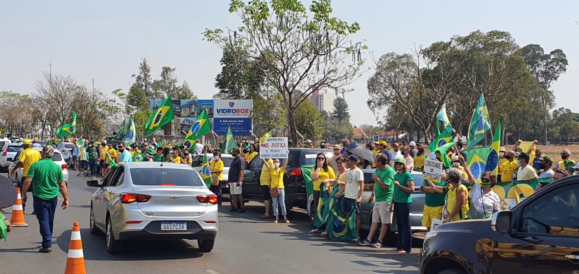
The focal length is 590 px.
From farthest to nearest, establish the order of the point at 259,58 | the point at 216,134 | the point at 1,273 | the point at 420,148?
the point at 216,134 > the point at 259,58 > the point at 420,148 > the point at 1,273

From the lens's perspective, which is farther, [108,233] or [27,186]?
[27,186]

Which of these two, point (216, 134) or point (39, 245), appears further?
point (216, 134)

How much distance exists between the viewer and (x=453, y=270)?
5505 millimetres

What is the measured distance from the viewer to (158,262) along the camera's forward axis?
29.1 feet

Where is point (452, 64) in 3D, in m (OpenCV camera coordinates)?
(15.00, -6.70, 54.10)

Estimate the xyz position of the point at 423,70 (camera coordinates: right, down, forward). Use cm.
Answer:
(1443, -715, 6329)

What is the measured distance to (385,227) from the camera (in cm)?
1082

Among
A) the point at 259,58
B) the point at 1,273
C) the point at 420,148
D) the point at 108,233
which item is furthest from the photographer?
the point at 259,58

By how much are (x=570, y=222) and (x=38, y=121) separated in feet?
259

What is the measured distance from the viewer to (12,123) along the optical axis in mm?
79340

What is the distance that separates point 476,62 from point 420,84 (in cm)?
2357

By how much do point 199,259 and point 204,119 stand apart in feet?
50.7

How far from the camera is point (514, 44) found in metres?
53.8

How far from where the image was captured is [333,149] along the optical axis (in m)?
14.5

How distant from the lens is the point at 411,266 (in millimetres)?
9283

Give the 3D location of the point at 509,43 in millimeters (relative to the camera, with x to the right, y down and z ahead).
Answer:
(20254, -8629, 54032)

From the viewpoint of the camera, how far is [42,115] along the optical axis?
223 feet

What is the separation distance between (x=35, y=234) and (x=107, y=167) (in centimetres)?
1366

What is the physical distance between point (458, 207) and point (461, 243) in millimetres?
3794

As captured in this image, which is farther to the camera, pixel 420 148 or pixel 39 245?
pixel 420 148

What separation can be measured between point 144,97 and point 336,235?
65.6 metres

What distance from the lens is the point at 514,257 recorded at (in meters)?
4.71
